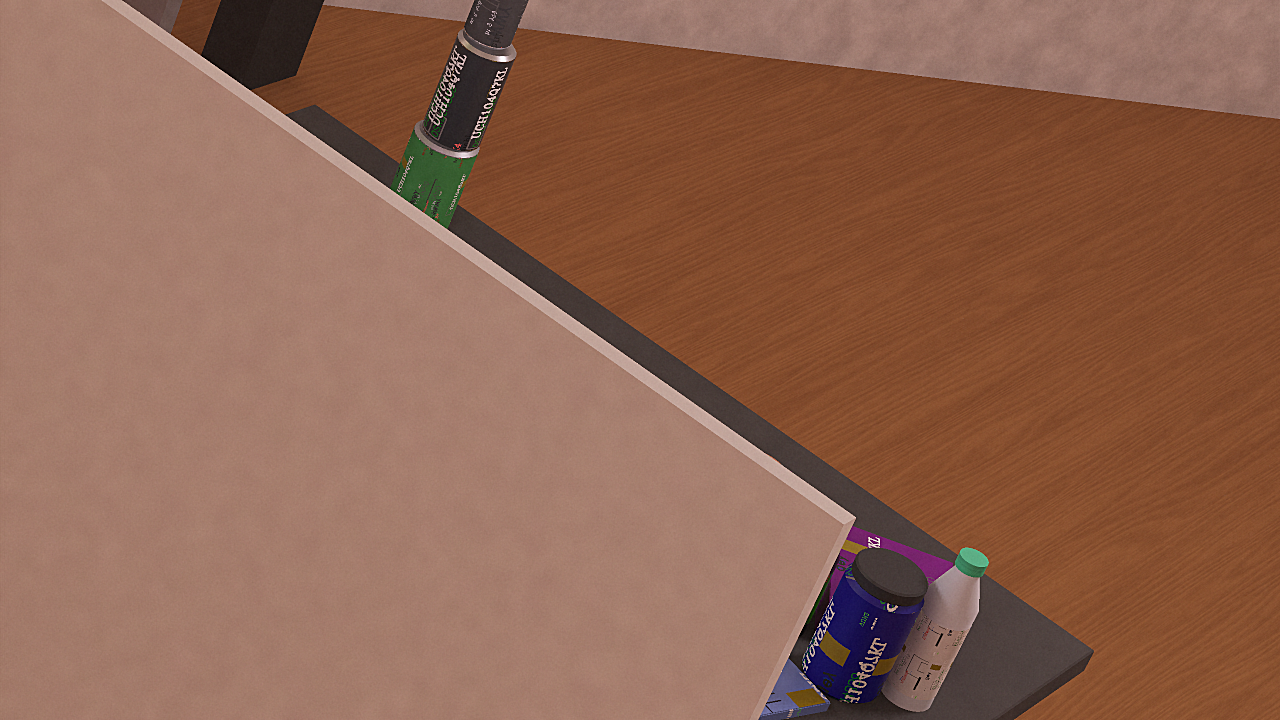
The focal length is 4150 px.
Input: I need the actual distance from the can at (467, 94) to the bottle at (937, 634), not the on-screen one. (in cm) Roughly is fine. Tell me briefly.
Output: As the crow flies, the can at (467, 94) to the bottle at (937, 634) is 82cm.
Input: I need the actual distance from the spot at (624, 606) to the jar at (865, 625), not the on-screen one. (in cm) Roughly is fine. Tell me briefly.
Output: As the crow flies, the spot at (624, 606) to the jar at (865, 625) is 61cm.
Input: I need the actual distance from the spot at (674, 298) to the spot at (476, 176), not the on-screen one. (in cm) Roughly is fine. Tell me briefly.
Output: As the crow flies, the spot at (674, 298) to the spot at (476, 176) is 36cm.
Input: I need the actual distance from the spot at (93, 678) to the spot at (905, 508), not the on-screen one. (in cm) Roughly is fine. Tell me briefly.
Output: As the crow flies, the spot at (93, 678) to the spot at (905, 508) is 227cm.
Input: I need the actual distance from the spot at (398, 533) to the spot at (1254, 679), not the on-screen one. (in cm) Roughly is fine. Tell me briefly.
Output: As the crow flies, the spot at (398, 533) to the spot at (1254, 679) is 254cm.
